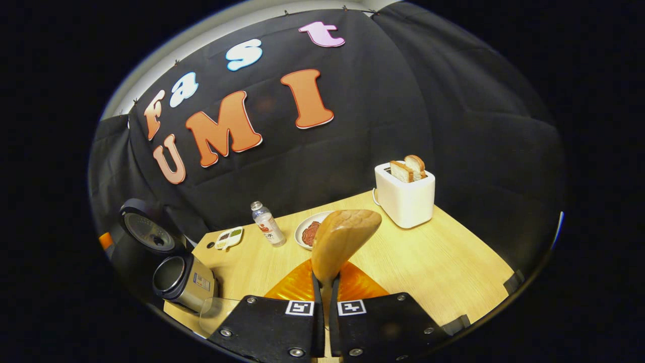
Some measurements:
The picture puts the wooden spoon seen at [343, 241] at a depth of 8.3 centimeters.
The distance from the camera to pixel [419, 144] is 69.8 centimeters.
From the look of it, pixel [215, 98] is 51.4 centimeters from the camera.
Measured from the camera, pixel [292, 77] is 53.2 centimeters away.
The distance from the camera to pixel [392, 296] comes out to 6.4 centimeters.
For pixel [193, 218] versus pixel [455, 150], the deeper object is pixel [193, 218].
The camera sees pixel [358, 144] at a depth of 68.7 centimeters.
